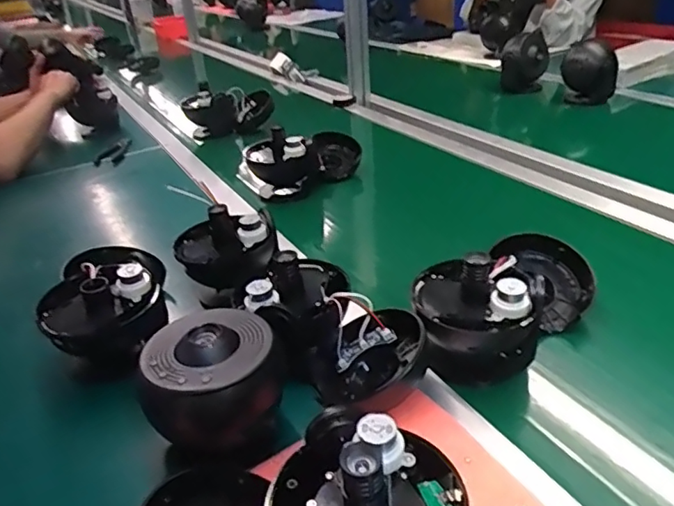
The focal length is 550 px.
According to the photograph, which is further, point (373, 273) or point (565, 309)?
point (373, 273)

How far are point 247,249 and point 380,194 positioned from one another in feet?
2.89

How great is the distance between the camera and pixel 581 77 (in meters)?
1.16

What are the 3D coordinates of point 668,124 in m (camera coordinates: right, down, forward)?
(0.748, -0.290, 1.241)

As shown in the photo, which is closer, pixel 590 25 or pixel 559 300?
pixel 559 300

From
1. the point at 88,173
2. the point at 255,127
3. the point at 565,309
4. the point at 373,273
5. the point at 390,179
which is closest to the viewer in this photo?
the point at 565,309

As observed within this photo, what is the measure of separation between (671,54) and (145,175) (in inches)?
48.80

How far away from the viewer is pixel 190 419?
15.97 inches

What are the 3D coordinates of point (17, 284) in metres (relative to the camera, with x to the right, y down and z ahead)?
(-0.436, 0.043, 0.750)

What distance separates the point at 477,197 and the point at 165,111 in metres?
1.49

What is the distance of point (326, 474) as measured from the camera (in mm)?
351

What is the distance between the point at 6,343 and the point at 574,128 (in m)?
1.21

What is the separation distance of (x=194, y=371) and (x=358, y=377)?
0.17 metres

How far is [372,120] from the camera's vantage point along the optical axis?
1273mm

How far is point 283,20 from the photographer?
2.52 metres

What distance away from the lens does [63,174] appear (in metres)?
1.09

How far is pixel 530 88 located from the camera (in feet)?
4.22

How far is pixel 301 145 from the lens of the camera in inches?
33.69

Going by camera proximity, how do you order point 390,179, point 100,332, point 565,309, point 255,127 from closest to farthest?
1. point 100,332
2. point 565,309
3. point 255,127
4. point 390,179

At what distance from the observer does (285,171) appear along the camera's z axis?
2.880 ft

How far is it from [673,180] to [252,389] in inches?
50.04

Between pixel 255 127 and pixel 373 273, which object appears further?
pixel 373 273

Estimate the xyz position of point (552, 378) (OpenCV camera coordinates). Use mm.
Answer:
(201, 117, 512)
